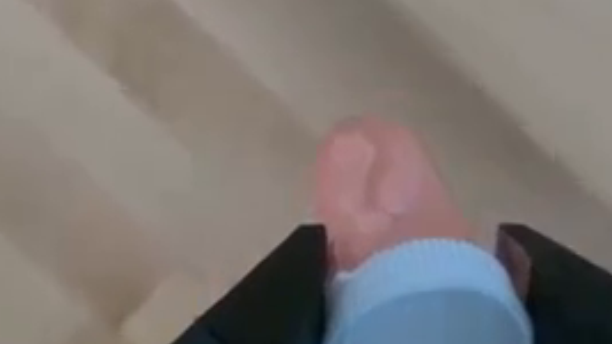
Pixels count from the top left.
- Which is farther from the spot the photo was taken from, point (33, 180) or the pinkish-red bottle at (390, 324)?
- It would be point (33, 180).
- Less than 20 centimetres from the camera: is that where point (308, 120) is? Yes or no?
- no
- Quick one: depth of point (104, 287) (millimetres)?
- I'd say 374 millimetres.
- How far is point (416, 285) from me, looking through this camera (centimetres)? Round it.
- Its depth is about 8 centimetres.
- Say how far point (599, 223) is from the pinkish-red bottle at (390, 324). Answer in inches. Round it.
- It comes to 13 inches.
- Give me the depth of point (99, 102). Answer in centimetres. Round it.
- Its depth is about 37 centimetres.
